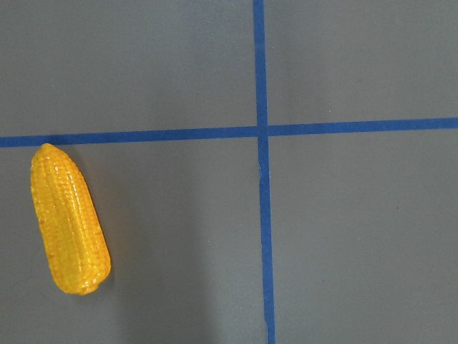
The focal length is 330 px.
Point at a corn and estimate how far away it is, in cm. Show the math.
Pixel: (75, 246)
Edge pixels: (43, 144), (89, 292)
Size in pixels = sqrt((89 - 43)^2 + (292 - 144)^2) = 155 px
Real size: about 13.7 cm
Depth = focal length * real size / size in pixels = 330 * 13.7 / 155 = 29.2 cm
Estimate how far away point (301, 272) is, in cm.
32.0
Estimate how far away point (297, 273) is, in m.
0.32
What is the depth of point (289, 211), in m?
0.32
